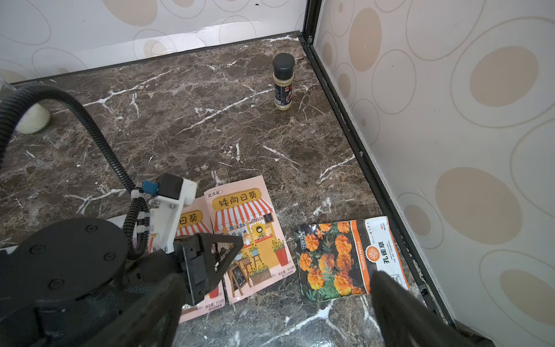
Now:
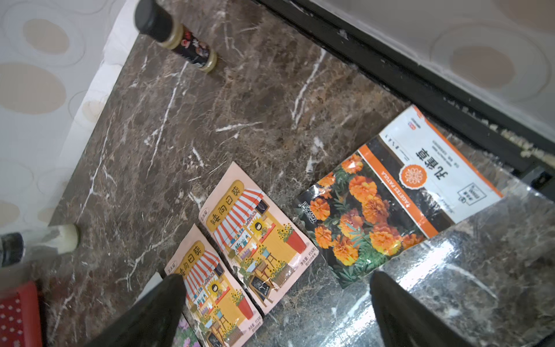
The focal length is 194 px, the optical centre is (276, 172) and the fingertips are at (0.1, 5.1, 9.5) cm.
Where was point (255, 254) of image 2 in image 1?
[245, 249]
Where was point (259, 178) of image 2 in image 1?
[278, 197]
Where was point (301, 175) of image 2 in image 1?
[308, 214]
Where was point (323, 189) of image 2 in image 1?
[319, 231]
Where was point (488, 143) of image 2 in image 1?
[407, 260]
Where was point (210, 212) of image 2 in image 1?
[222, 195]
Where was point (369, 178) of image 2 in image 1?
[349, 240]
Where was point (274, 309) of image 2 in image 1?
[240, 300]
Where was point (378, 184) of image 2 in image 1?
[353, 247]
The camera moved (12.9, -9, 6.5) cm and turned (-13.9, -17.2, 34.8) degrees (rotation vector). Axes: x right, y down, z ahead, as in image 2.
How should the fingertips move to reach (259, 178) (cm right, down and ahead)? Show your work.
Match in image 1: (278, 197)
Lens distortion: small
Without the rotation = (278, 197) rotated by (13.9, 17.2, -34.8) degrees = (335, 128)
Parallax in x = 335 - 259 = 76 px
Pixels from centre = 335 - 276 = 59 px
Depth = (focal length * move right - pixels from centre * move ahead) / parallax = (194 * 12.9 - 59 * 6.5) / 76 = (2502.6 - 383.5) / 76 = 2119.1 / 76 = 27.9 cm
Right of the camera = (x - centre x) * depth / focal length = (259 - 276) * 27.9 / 194 = -2.4 cm
Down from the camera = (y - centre y) * depth / focal length = (178 - 172) * 27.9 / 194 = 0.9 cm
From the fingertips = (right, down, depth) - fingertips = (-2.4, 0.9, 27.9) - (0.1, 5.1, 9.5) = (-2.5, -4.2, 18.4) cm
Between the fingers? no
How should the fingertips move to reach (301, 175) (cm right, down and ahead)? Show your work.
Match in image 1: (308, 214)
Lens distortion: small
Without the rotation = (308, 214) rotated by (13.9, 17.2, -34.8) degrees = (375, 124)
Parallax in x = 375 - 301 = 74 px
Pixels from centre = 375 - 276 = 99 px
Depth = (focal length * move right - pixels from centre * move ahead) / parallax = (194 * 12.9 - 99 * 6.5) / 74 = (2502.6 - 643.5) / 74 = 1859.1 / 74 = 25.1 cm
Right of the camera = (x - centre x) * depth / focal length = (301 - 276) * 25.1 / 194 = 3.2 cm
Down from the camera = (y - centre y) * depth / focal length = (175 - 172) * 25.1 / 194 = 0.4 cm
From the fingertips = (right, down, depth) - fingertips = (3.2, 0.4, 25.1) - (0.1, 5.1, 9.5) = (3.1, -4.7, 15.6) cm
Between the fingers? no
